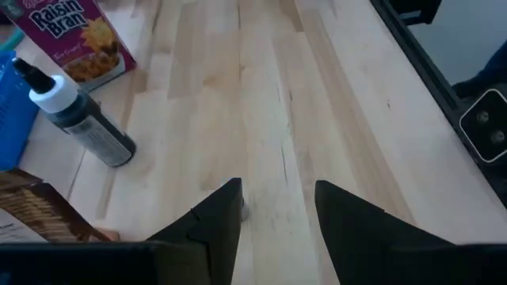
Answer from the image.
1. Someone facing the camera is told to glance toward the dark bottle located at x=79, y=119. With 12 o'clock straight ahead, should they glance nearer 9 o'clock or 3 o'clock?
3 o'clock
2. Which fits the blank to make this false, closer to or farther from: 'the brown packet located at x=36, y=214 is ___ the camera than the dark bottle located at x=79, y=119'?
farther from
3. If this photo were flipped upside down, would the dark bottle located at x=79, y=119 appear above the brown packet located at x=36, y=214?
no
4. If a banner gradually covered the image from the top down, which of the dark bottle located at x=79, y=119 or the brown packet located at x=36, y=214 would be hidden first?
the dark bottle
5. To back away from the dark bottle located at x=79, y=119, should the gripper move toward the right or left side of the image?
right
